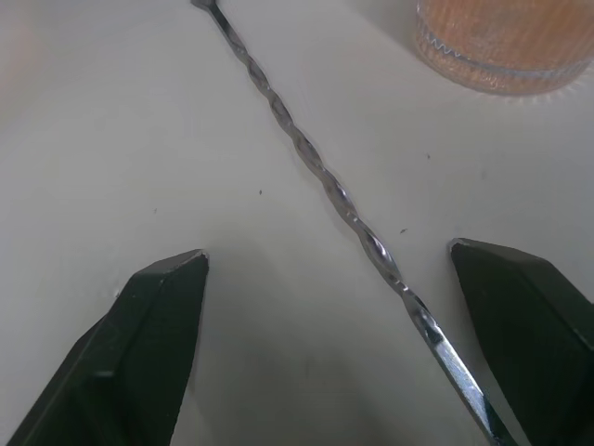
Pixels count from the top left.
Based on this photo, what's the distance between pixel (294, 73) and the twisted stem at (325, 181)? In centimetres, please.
5.0 centimetres.
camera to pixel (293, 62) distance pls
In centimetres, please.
13.8 centimetres.
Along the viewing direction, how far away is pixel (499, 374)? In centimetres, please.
7.7 centimetres.
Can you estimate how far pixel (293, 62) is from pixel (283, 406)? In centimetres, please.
11.7 centimetres.
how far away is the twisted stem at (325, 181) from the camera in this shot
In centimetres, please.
11.1 centimetres.
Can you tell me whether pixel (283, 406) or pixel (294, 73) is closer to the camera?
Pixel (283, 406).
